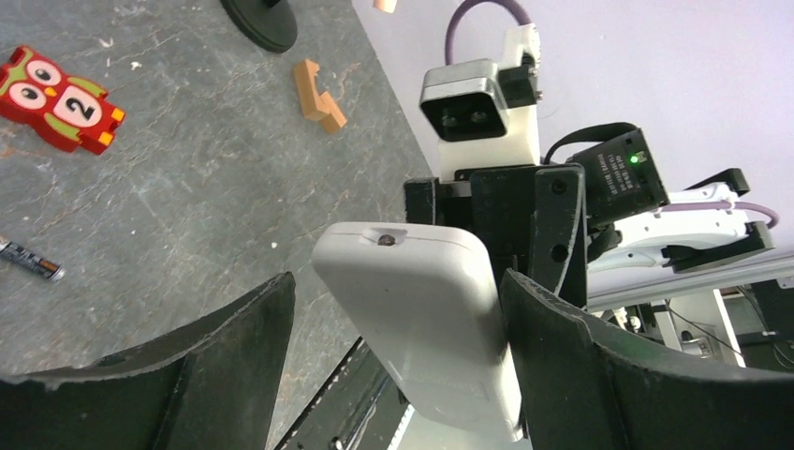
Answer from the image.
The separation between the fingertips and the red owl toy measures 29 cm.
